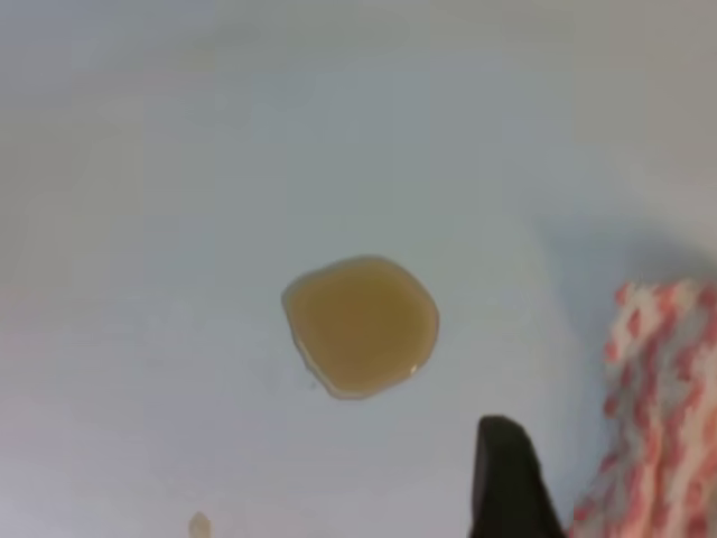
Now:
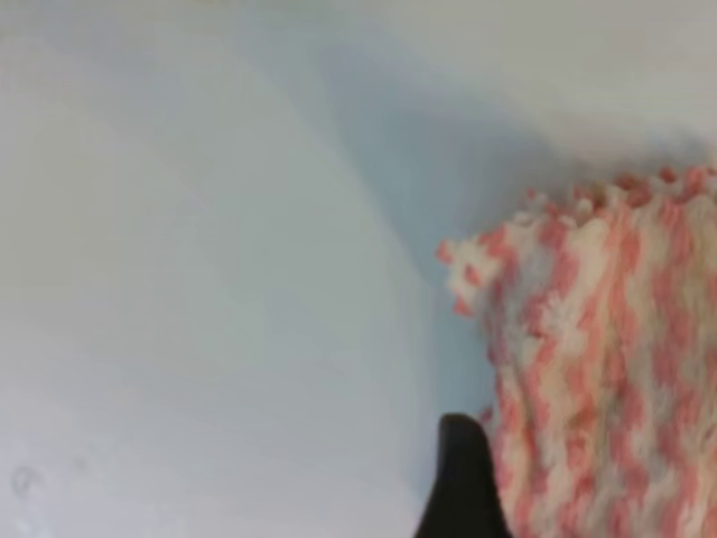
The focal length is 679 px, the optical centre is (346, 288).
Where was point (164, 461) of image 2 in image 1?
[456, 372]
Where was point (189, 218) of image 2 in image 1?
[536, 171]
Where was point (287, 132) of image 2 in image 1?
[638, 121]
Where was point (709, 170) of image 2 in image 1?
out of view
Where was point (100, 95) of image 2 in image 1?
[485, 69]
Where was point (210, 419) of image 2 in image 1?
[510, 342]
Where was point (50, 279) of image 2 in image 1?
[398, 199]
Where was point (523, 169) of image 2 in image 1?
out of view
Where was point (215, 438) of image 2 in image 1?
[511, 360]
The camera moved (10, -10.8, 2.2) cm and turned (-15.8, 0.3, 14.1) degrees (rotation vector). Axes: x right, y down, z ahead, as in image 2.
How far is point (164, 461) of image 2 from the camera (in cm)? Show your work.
Same point in image 1: (456, 372)
Lens distortion: small
Corrected for the turn = (456, 372) rotated by (15.8, -0.3, -14.1) degrees = (447, 156)
Disparity in y = 156 − 461 = -305 px
Pixels from centre = 156 − 288 = -132 px
Depth = (focal length × move down − pixels from centre × move ahead) ÷ disparity = (679 × (-10.8) − (-132) × 2.2) ÷ (-305) = (-7333.2 − (-290.4)) ÷ (-305) = -7042.8 ÷ (-305) = 23.1 cm
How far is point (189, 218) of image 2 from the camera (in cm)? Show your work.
Same point in image 1: (536, 171)
Lens distortion: small
Corrected for the turn = (536, 171) rotated by (15.8, -0.3, -14.1) degrees = (489, -84)
Disparity in y = -84 − 218 = -302 px
Pixels from centre = -84 − 288 = -372 px
Depth = (focal length × move down − pixels from centre × move ahead) ÷ disparity = (679 × (-10.8) − (-372) × 2.2) ÷ (-302) = (-7333.2 − (-818.4)) ÷ (-302) = -6514.8 ÷ (-302) = 21.6 cm
